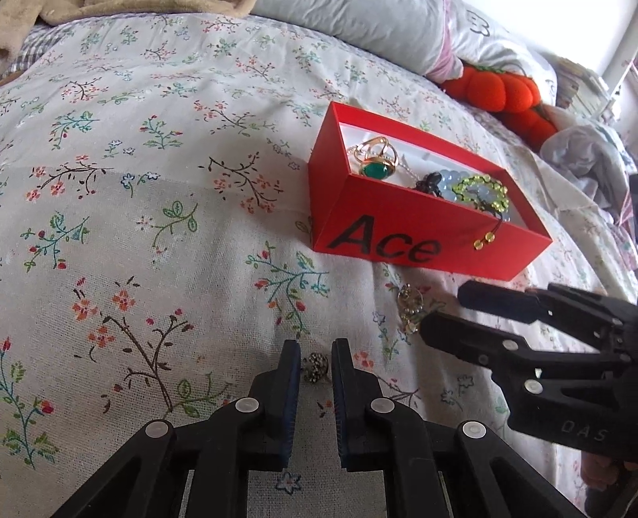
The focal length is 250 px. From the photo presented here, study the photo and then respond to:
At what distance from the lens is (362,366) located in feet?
0.45

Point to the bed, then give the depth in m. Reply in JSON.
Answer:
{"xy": [168, 191], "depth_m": 0.151}

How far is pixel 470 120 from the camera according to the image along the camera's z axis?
1.571 ft

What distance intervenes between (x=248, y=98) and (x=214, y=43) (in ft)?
0.68

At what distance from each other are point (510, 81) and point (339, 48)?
0.62 metres

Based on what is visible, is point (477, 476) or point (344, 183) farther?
point (344, 183)

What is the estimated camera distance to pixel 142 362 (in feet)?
0.33

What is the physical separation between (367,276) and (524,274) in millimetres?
183

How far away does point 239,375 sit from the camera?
0.11 metres

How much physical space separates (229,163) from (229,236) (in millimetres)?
62

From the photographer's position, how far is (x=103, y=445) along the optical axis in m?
0.07

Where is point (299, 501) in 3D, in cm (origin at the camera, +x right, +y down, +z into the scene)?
(-0.8, 8.8, 8.5)

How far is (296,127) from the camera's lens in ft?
0.79

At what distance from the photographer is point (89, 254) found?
11.1 centimetres

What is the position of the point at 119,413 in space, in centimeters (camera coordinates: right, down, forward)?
(-7.6, 5.5, 8.2)

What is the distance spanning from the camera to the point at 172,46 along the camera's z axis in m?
0.32

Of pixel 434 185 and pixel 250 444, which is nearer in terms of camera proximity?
pixel 250 444

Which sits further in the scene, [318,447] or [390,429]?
[318,447]
